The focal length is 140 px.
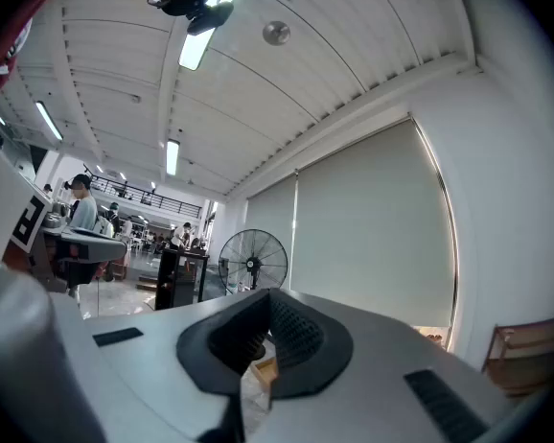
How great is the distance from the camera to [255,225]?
9.892ft

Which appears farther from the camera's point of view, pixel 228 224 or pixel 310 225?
pixel 228 224

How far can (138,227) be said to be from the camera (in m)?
3.995

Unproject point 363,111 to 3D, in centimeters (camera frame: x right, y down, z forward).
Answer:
(101.9, -125.7, 129.3)

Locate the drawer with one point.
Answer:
(261,373)

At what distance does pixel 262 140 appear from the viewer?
85.44 inches

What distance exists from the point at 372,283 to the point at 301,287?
34.11 inches

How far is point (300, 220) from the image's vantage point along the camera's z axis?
2.063m

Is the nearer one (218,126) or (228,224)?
(218,126)

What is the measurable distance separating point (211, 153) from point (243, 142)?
0.771m

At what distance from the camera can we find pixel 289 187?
2.443 metres

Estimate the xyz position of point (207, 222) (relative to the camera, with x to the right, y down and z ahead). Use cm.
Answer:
(-239.9, 5.9, 469.5)

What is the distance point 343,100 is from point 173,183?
4.228 m

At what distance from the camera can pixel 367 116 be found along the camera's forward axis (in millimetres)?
1280

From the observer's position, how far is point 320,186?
6.289 feet

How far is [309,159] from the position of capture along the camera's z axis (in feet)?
6.790

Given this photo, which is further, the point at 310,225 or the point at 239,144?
the point at 239,144

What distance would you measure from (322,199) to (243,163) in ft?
6.029
